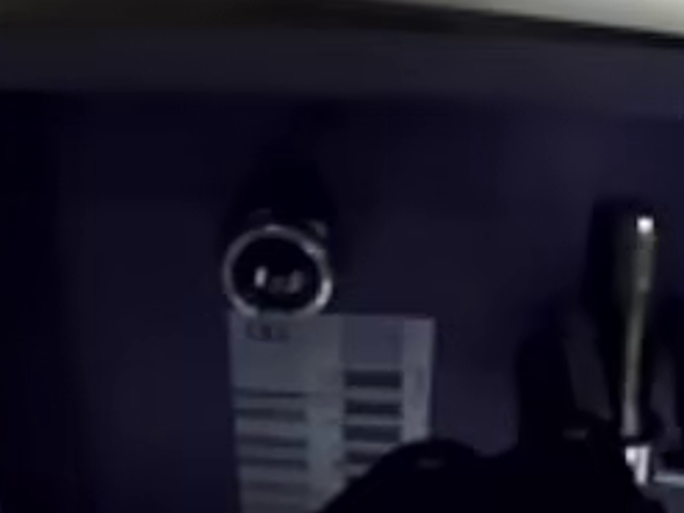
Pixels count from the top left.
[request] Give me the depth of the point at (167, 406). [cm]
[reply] 19.7 cm
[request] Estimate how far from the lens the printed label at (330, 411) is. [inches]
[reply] 7.6 in
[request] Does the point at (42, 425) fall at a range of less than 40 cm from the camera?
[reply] yes
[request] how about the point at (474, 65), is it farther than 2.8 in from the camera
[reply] yes
